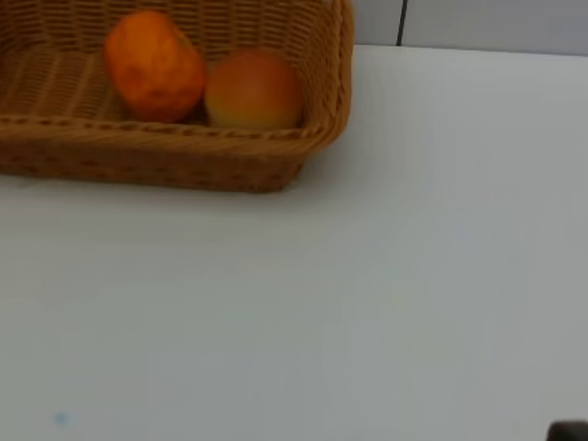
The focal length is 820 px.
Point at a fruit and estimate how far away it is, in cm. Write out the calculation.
Pixel: (155, 67)
Edge pixels: (118, 22), (189, 112)
Span in the image = √((189 − 118)² + (112 − 22)²) = 115 px
Real span ≈ 7.0 cm
Distance = focal length × real span / span in the image = 820 × 7.0 / 115 = 49.9 cm
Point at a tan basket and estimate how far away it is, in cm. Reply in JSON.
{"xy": [0, 76], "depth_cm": 58.1}
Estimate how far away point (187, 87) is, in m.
0.511
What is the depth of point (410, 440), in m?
0.381
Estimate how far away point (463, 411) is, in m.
0.391
